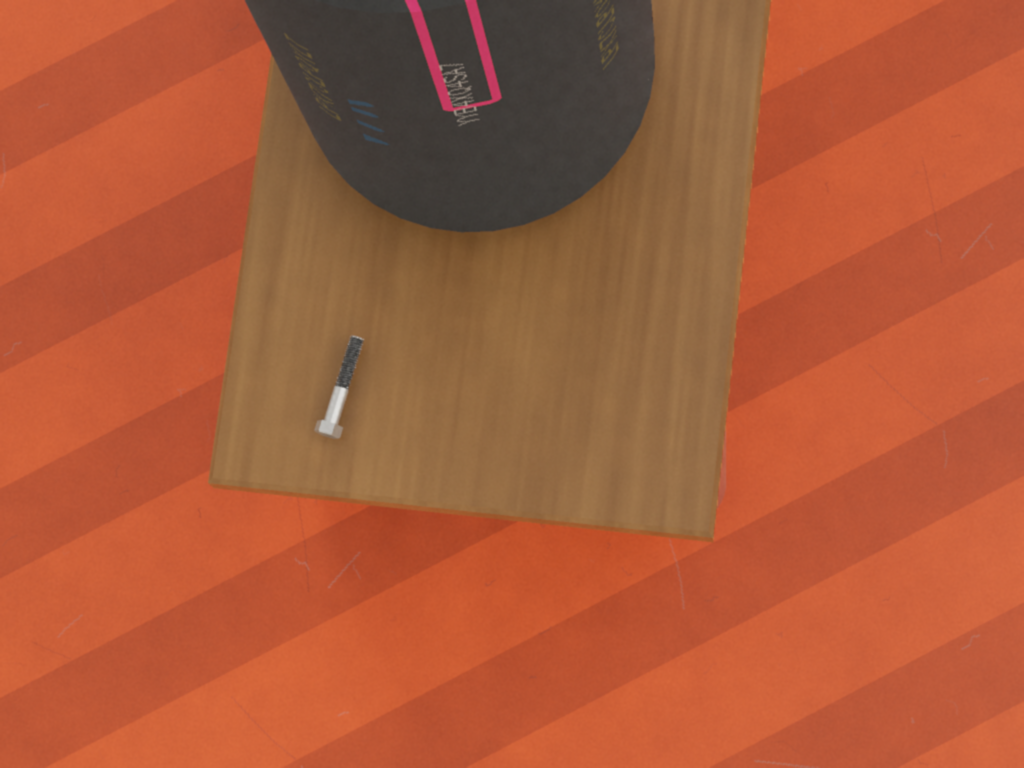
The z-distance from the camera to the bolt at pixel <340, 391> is 52 centimeters.
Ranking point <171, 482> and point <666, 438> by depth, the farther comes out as point <171, 482>.
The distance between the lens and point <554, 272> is 52 centimeters.
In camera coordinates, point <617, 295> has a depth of 52 centimeters.
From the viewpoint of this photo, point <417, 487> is 51 centimeters away.
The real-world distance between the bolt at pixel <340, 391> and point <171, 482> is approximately 12 centimeters.
